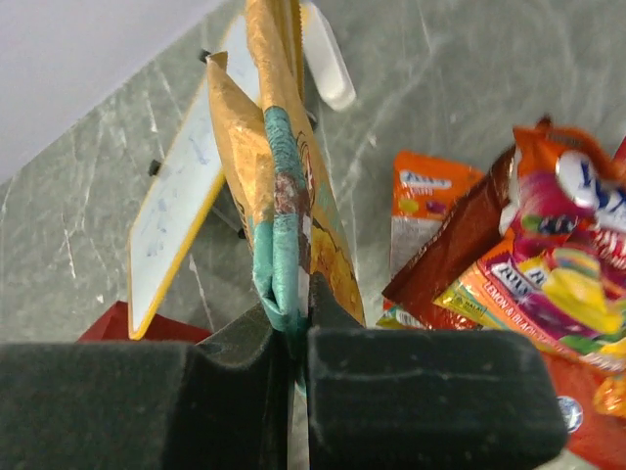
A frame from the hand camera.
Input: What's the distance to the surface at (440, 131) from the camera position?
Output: Approx. 35.4 centimetres
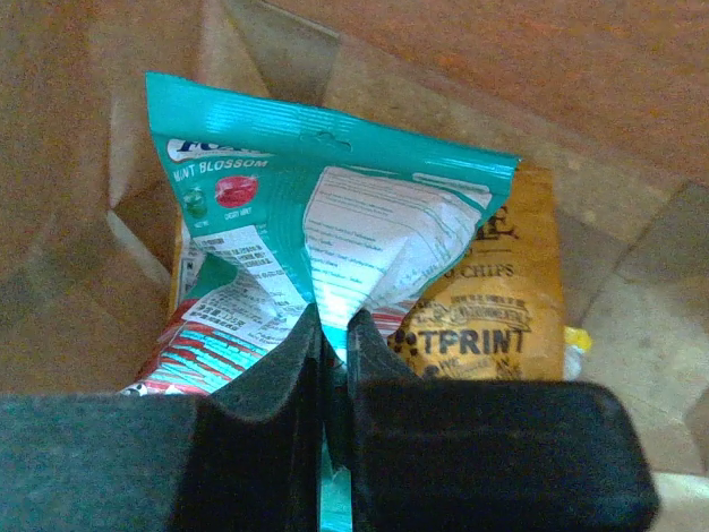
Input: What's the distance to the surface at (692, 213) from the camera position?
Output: Approx. 19.7 centimetres
